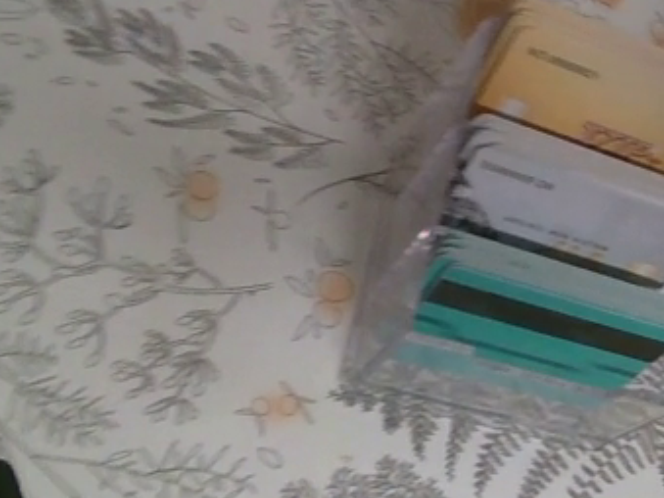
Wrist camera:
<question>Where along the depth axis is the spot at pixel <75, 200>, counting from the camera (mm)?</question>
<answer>Looks like 253 mm.</answer>
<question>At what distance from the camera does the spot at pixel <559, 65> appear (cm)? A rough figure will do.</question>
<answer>Somewhere near 23 cm.</answer>
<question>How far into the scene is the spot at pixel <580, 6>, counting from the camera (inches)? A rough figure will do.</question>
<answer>Looks like 12 in.</answer>
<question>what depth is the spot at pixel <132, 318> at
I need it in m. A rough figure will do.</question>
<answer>0.25 m.</answer>
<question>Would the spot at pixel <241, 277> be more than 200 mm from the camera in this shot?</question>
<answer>yes</answer>
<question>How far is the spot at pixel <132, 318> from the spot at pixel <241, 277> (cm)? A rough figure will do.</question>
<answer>Approximately 4 cm.</answer>
